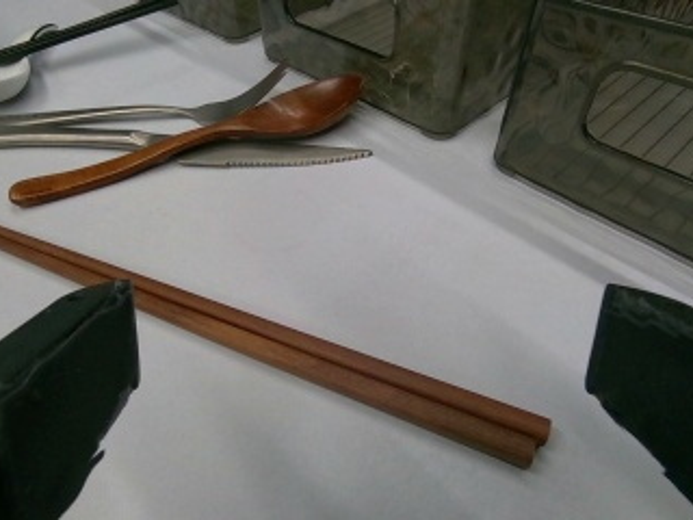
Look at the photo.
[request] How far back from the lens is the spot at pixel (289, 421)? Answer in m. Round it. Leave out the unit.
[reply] 0.15
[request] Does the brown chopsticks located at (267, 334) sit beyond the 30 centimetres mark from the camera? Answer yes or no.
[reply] No.
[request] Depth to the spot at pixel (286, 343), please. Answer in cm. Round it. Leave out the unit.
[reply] 16
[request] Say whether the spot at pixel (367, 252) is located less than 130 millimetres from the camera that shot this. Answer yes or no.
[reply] No.
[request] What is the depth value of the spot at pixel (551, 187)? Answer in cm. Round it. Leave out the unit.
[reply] 21
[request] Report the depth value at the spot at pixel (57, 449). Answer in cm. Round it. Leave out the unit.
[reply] 6
